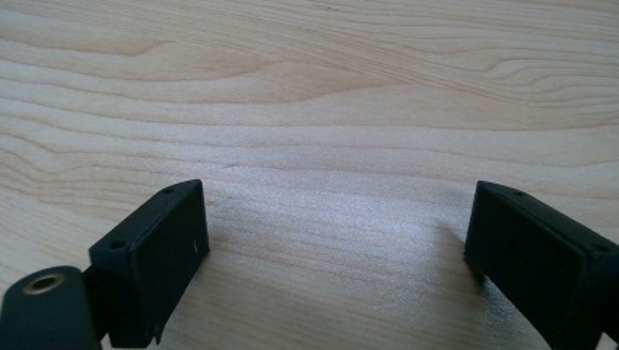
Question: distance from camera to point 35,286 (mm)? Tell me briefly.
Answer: The camera is 55 mm from point 35,286.

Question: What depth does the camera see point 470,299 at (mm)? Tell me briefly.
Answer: About 93 mm from the camera.

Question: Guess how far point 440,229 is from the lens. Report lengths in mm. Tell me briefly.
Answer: 103 mm, roughly.

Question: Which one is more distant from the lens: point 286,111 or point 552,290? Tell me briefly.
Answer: point 286,111

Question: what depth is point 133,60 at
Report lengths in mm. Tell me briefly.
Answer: Close to 139 mm.

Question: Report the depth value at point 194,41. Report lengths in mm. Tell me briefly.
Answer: It's 144 mm away.

